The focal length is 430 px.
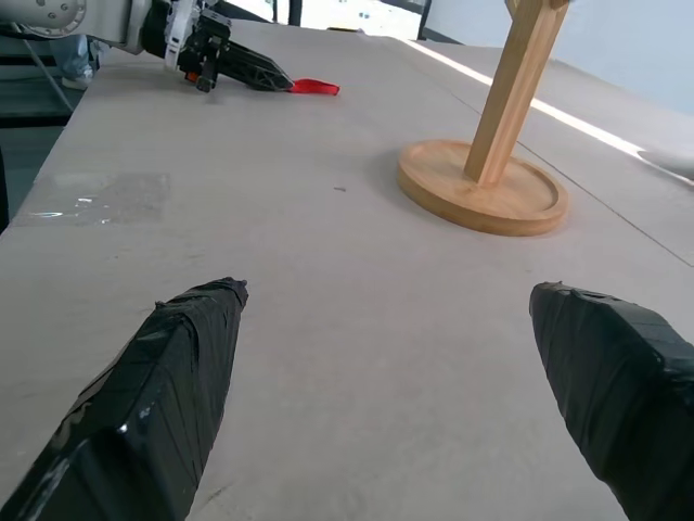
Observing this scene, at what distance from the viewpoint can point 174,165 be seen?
27.4 centimetres

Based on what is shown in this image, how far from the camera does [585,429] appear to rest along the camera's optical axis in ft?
0.252

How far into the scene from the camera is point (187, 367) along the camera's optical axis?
68mm

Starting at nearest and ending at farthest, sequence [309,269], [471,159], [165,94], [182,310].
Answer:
[182,310] < [309,269] < [471,159] < [165,94]

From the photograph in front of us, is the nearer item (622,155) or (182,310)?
(182,310)

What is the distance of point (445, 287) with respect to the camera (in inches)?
8.37

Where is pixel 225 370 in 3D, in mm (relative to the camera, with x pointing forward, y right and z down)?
(87, -23, 23)

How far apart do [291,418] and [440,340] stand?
0.242ft

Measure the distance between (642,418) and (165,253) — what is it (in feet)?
0.643

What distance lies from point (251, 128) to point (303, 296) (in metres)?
0.189

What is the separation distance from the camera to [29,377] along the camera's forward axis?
14.3cm

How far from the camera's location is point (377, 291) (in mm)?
205

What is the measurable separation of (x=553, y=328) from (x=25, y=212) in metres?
0.250

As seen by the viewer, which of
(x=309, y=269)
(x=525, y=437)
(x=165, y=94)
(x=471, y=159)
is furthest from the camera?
(x=165, y=94)

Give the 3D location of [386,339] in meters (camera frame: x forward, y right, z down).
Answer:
(0.181, 0.020, 0.034)

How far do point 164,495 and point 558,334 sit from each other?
0.256ft

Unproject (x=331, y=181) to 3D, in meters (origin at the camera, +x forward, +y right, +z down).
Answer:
(0.283, -0.005, -0.052)

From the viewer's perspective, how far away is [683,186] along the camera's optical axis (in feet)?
1.211

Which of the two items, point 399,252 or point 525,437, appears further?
point 399,252

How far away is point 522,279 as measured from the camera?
0.225 m

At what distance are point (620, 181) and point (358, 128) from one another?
0.226m

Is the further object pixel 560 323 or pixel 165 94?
pixel 165 94

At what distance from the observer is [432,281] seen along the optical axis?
215 millimetres
